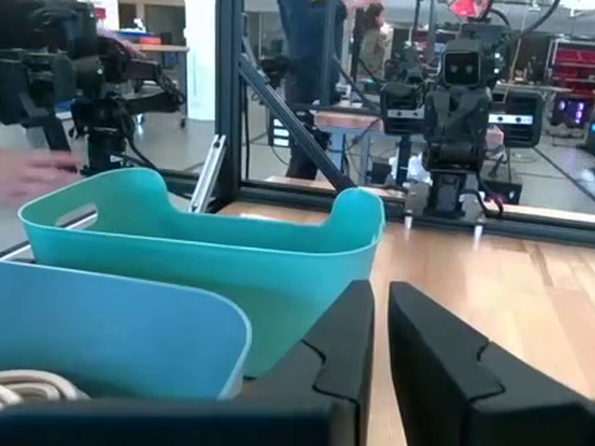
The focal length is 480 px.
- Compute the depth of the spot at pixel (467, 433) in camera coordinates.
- Around 6.1 centimeters.
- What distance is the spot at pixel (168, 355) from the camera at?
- That's 27.9 centimeters.
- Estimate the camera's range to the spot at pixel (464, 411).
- Looks like 6.1 centimeters.
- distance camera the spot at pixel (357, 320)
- 8.3 centimeters from the camera.
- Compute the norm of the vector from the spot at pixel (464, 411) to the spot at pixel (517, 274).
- About 58.8 centimeters apart.
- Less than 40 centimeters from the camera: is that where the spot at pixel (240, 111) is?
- No.
